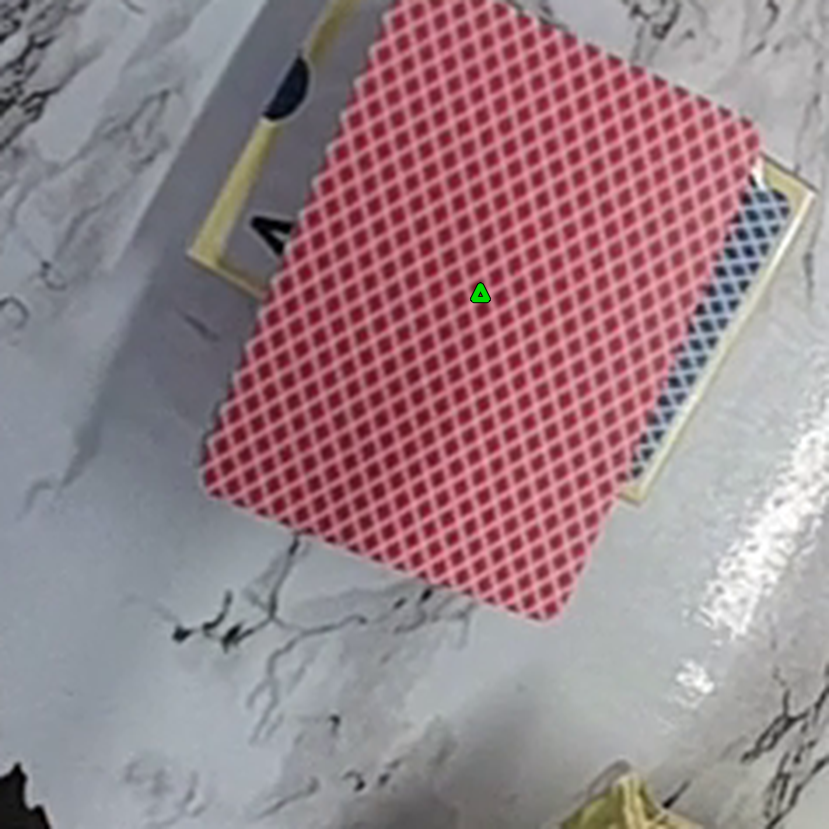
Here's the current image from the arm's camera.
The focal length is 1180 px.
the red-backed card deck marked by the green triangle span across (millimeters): 63
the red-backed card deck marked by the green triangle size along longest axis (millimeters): 88
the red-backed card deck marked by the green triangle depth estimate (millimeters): 182
